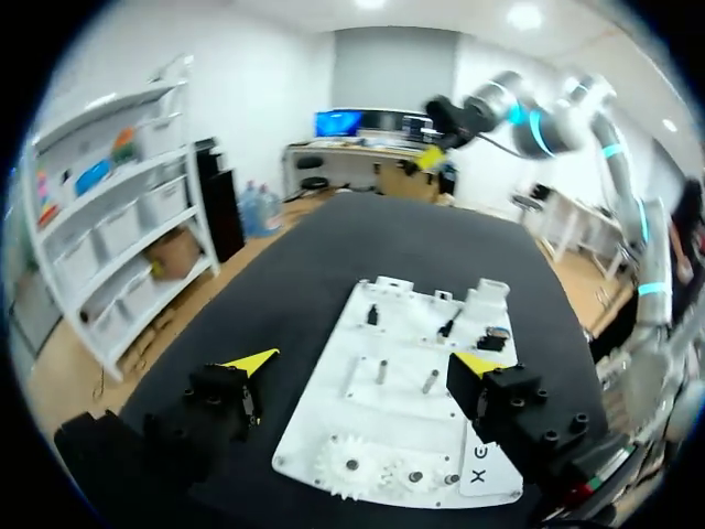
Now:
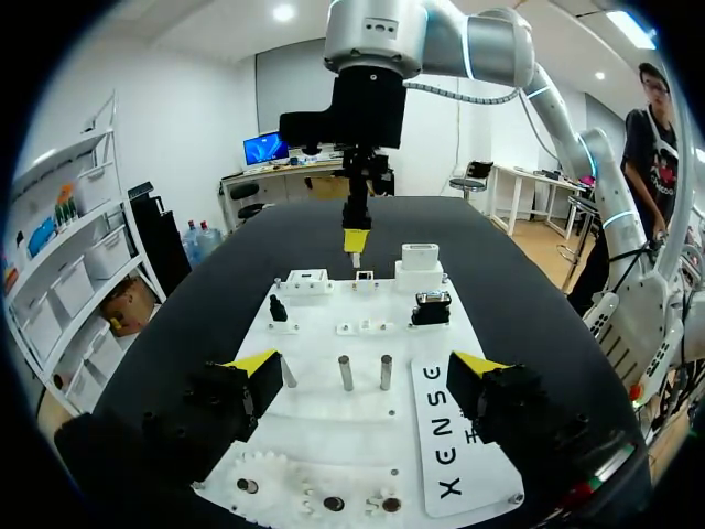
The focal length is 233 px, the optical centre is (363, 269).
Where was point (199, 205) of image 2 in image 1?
[260, 167]
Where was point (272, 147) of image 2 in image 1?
[344, 124]
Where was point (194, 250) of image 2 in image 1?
[248, 211]
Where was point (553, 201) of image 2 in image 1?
[602, 238]
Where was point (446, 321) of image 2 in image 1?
[500, 350]
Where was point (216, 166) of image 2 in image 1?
[283, 133]
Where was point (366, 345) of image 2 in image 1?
[437, 357]
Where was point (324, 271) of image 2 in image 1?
[411, 284]
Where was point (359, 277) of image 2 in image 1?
[439, 296]
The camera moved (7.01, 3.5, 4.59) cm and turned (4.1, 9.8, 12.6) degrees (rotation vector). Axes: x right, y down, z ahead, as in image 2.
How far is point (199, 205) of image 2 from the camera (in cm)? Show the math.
Same point in image 1: (260, 167)
Lens distortion: too large to triangulate
Depth by eye ≈ 187.8 cm
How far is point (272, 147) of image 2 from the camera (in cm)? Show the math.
Same point in image 1: (344, 124)
Lens distortion: too large to triangulate
Depth by eye ≈ 252.0 cm
